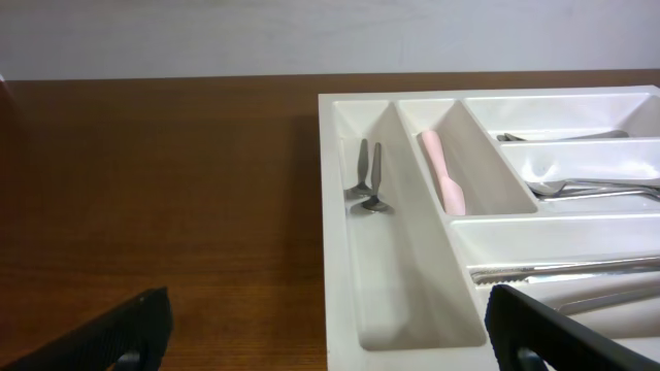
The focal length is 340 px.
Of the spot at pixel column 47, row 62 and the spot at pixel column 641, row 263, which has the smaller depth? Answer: the spot at pixel column 641, row 263
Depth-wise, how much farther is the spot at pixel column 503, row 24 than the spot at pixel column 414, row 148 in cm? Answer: 20.6 centimeters
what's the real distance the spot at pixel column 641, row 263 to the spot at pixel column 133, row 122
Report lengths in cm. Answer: 59.1 centimeters
